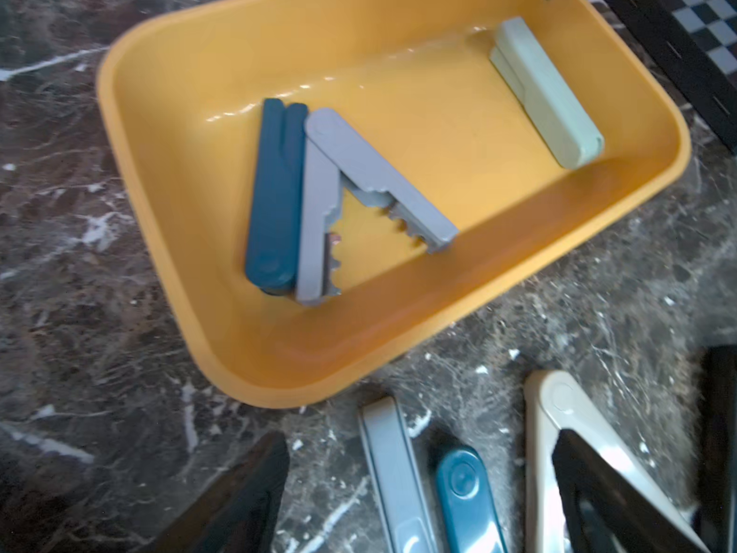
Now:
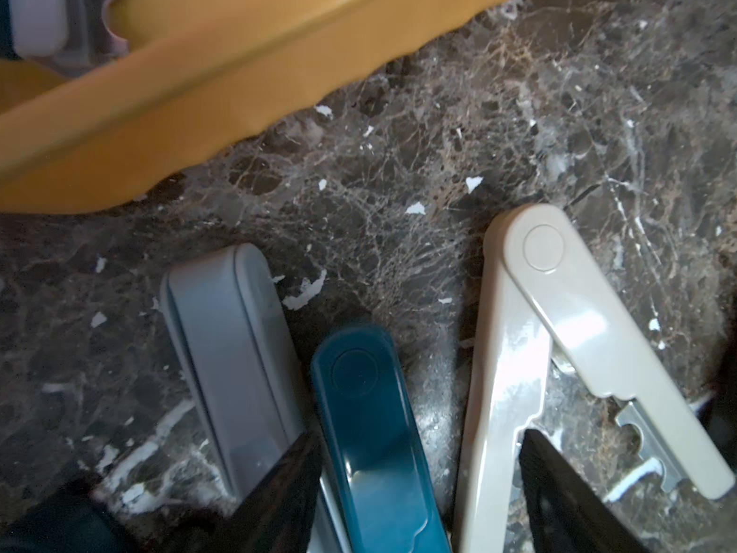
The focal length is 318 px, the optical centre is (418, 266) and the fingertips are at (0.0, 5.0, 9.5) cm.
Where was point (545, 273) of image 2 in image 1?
[566, 413]
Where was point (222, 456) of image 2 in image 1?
[390, 533]
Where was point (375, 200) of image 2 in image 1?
[458, 365]
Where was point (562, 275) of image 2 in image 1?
[576, 413]
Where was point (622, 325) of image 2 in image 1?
[620, 448]
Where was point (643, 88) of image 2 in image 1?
[604, 294]
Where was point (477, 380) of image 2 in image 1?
[531, 492]
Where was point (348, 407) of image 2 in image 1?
[461, 504]
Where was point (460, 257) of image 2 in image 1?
[511, 401]
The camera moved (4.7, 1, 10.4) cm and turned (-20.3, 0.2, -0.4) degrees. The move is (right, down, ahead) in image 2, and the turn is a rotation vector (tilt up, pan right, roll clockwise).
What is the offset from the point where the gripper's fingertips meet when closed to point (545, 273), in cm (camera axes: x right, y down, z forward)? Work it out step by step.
Same point in image 1: (566, 413)
Lens distortion: small, but non-square pixels can throw off triangulation
Depth ≈ 12.0 cm
Right of the camera = (x - centre x) * depth / focal length = (545 - 418) * 12.0 / 318 = 4.8 cm
Down from the camera = (y - centre y) * depth / focal length = (273 - 266) * 12.0 / 318 = 0.3 cm
From the fingertips = (right, down, depth) - fingertips = (4.8, 0.3, 12.0) - (0.0, 5.0, 9.5) = (4.8, -4.7, 2.5) cm
Would the fingertips close on that exact spot? no
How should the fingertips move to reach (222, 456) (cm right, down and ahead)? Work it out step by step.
Same point in image 1: (390, 533)
Lens distortion: small
Corrected for the turn = (390, 533) rotated by (20.3, -0.2, 0.4) degrees = (393, 380)
Parallax in x = 393 - 222 = 171 px
Pixels from centre = 393 - 418 = -25 px
Depth = (focal length * move right - pixels from centre * move ahead) / parallax = (318 * 4.7 - (-25) * 10.4) / 171 = (1494.6 - (-260)) / 171 = 1754.6 / 171 = 10.3 cm
Right of the camera ≈ -6.4 cm
Down from the camera ≈ 5.8 cm
From the fingertips = (right, down, depth) - fingertips = (-6.4, 5.8, 10.3) - (0.0, 5.0, 9.5) = (-6.4, 0.8, 0.8) cm
Would the fingertips close on that exact spot? no
